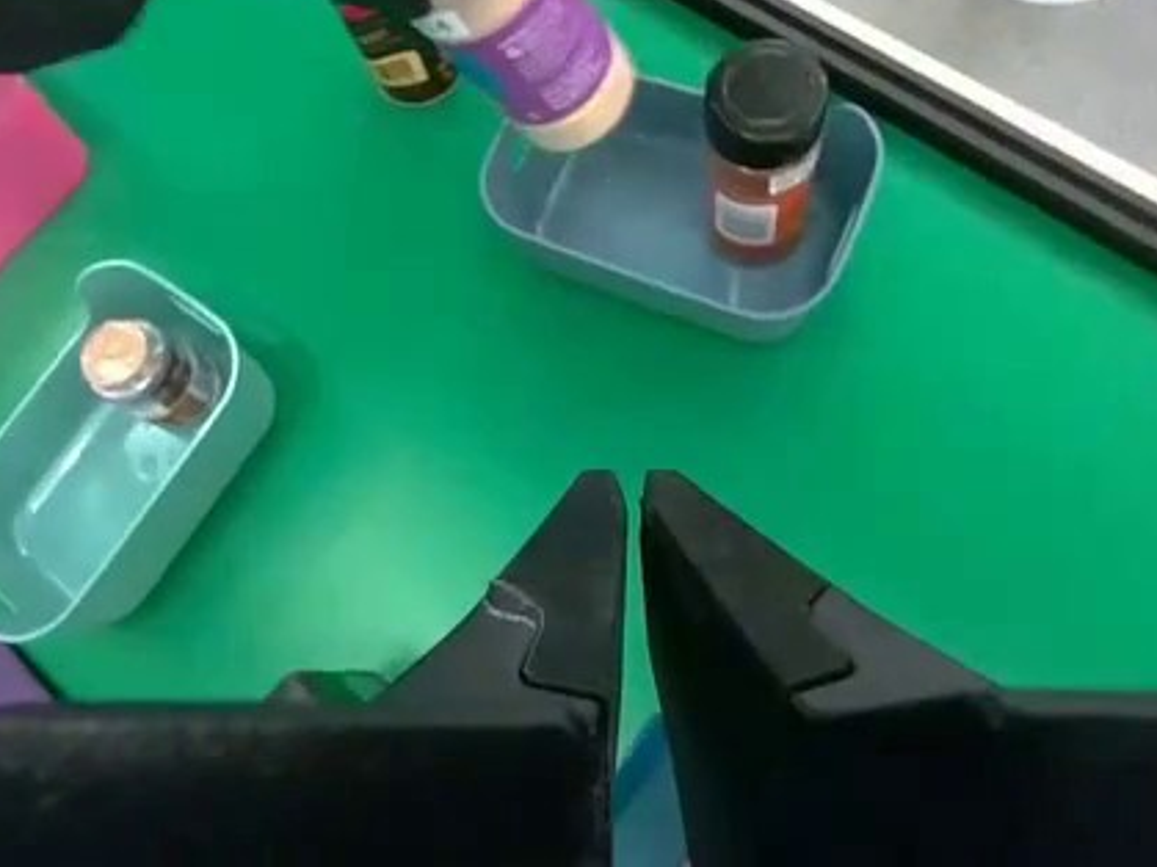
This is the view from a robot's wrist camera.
[request] If you measured from the camera, would the pale teal bin or the black-lidded jar near (x=766, y=106) be closer?
1: the black-lidded jar 2: the pale teal bin
[reply] 1
[request] Determine the physical width of the black-lidded jar near (x=766, y=106).
1: 3.8 cm 2: 2.6 cm 3: 5.8 cm
[reply] 1
[request] The black-lidded jar near (x=766, y=106) and the small grey-blue tray near (x=606, y=208): distance?
1: 24.9 cm 2: 12.6 cm
[reply] 2
[request] What's the distance from my viewpoint to the small grey-blue tray?
1: 30.7 cm 2: 43.5 cm
[reply] 2
